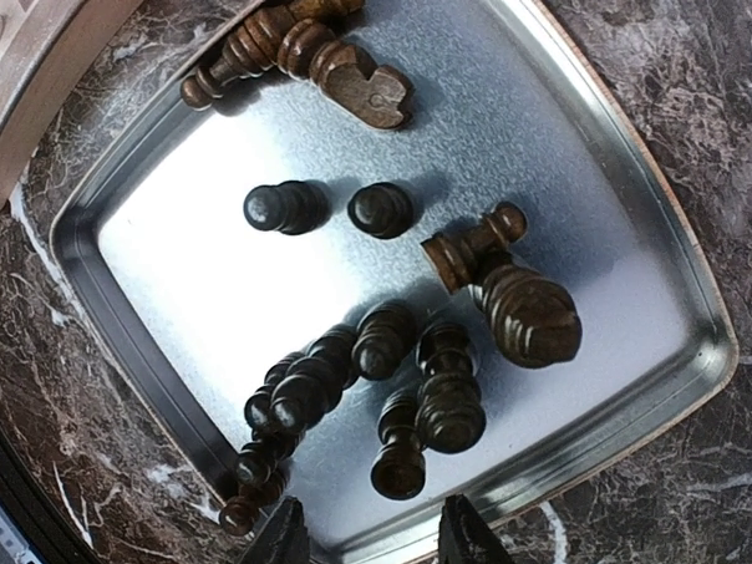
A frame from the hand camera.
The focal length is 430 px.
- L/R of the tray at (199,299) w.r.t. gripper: left
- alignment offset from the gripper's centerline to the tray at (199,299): 5.6 centimeters to the left, then 3.1 centimeters up
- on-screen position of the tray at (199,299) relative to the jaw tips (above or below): above
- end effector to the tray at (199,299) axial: 5.5 centimeters
